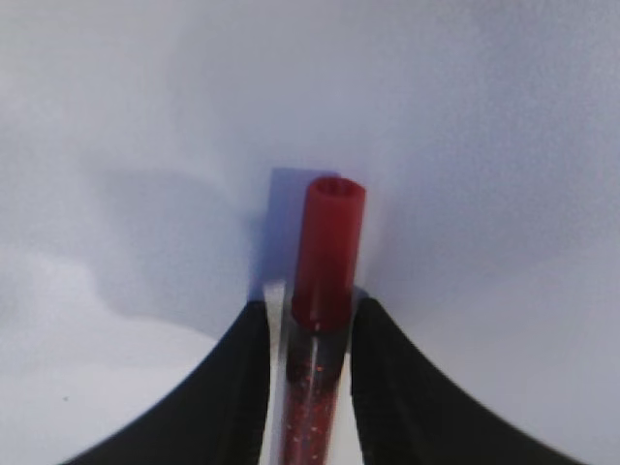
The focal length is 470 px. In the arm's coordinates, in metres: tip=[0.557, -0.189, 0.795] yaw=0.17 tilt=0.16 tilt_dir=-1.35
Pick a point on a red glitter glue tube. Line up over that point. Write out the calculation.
Red glitter glue tube: pixel (334, 199)
Going straight down, the gripper lands at: (307, 313)
Error right in the image ≈ 0.005 m
Error up in the image ≈ 0.040 m
Image right, in the arm's axes = (cos(yaw), sin(yaw)) = (cos(0.17), sin(0.17)) = (0.986, 0.169)
Image up, in the arm's axes = (-sin(yaw), cos(yaw)) = (-0.169, 0.986)
Move = error right × image right + error up × image up = 0.005 × (0.986, 0.169) + 0.040 × (-0.169, 0.986) = (-0.002, 0.040) m
Goal = tip + move = (0.557, -0.189) + (-0.002, 0.040) = (0.555, -0.149) m
Distance to move = √((-0.002)² + 0.040²) = 0.040 m
Lined up before the move (within 0.02 m)? 0.040 ≥ 0.02, so no
